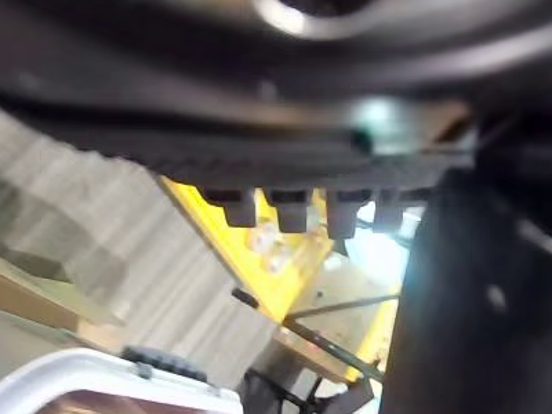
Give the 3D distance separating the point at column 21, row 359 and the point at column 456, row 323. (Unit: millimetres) 382 millimetres.
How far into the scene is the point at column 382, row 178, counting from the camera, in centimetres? 7.2 centimetres.
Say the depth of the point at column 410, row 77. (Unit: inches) 1.9 inches.
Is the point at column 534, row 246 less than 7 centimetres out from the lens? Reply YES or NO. YES.
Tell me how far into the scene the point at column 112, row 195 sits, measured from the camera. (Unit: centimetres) 110.7 centimetres.
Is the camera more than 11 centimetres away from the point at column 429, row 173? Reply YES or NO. NO.
